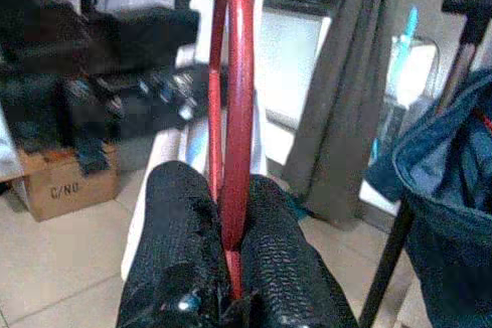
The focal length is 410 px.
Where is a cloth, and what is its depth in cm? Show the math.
Pixel: (349, 124)
Opposite edges: (321, 53), (386, 69)
Apparent size = sqrt((386 - 321)^2 + (69 - 53)^2) = 67 px
Physical size: about 19.4 cm
Depth = focal length * physical size / apparent size = 410 * 19.4 / 67 = 118.7 cm
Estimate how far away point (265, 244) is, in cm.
6.7
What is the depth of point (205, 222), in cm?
7.0
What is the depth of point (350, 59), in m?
1.21
